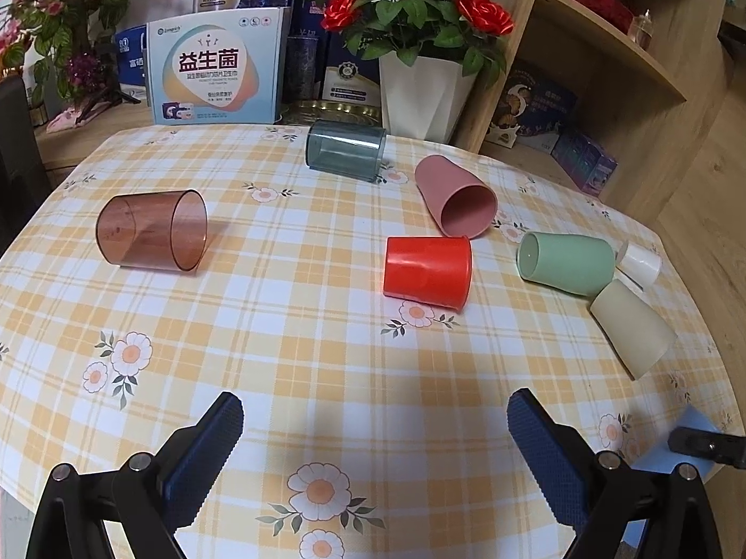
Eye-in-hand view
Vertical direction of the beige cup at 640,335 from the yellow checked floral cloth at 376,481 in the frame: up
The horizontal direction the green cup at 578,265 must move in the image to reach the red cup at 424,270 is left.
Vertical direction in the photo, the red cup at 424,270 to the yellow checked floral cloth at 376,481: down.
